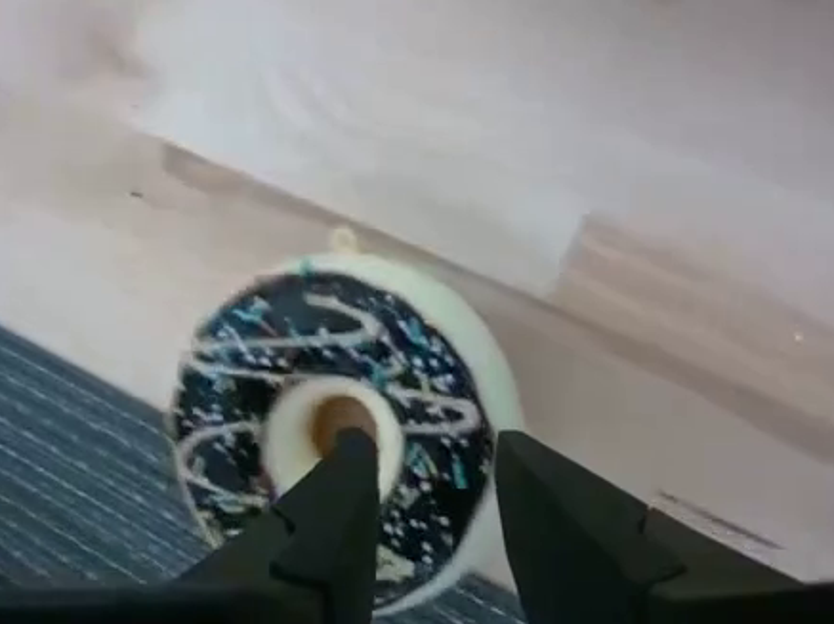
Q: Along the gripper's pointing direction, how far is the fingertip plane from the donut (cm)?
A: 2.8cm.
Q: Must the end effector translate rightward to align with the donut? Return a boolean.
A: False
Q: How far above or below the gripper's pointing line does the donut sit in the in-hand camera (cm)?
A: Up by 1.0cm.
